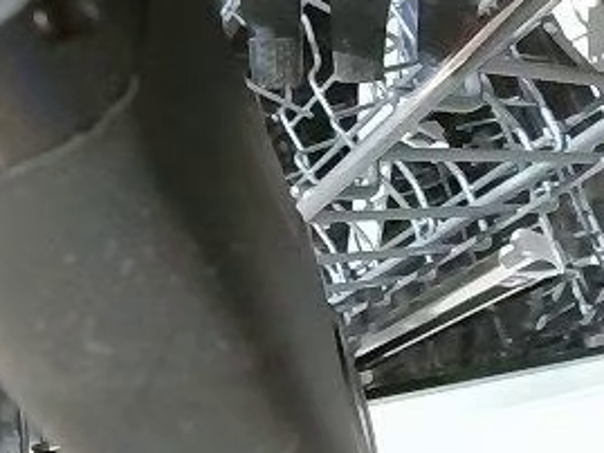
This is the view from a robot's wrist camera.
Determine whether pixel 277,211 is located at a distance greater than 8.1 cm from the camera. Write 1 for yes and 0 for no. 0
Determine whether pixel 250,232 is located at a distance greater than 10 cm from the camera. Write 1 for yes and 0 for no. 0
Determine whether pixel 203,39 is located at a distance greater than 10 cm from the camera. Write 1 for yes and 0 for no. 0
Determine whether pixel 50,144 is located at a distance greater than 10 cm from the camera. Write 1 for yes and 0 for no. 0
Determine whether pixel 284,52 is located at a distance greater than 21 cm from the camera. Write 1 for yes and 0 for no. 0
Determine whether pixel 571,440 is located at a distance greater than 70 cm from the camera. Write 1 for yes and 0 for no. 0
